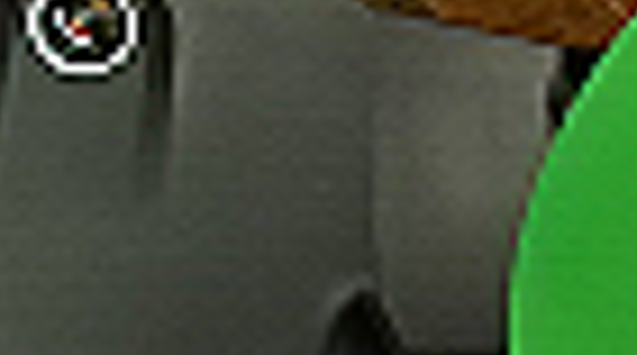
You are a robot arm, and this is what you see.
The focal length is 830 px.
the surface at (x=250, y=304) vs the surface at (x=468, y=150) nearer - the surface at (x=250, y=304)
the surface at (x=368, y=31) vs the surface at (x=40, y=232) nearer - the surface at (x=40, y=232)
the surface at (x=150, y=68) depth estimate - 48 centimetres
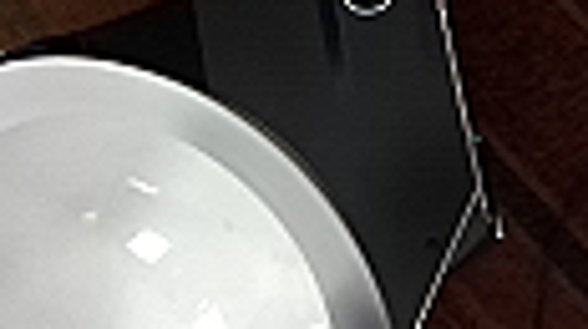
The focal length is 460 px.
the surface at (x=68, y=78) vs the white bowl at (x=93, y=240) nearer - the surface at (x=68, y=78)
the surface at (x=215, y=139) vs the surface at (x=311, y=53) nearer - the surface at (x=215, y=139)
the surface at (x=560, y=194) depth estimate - 61 centimetres
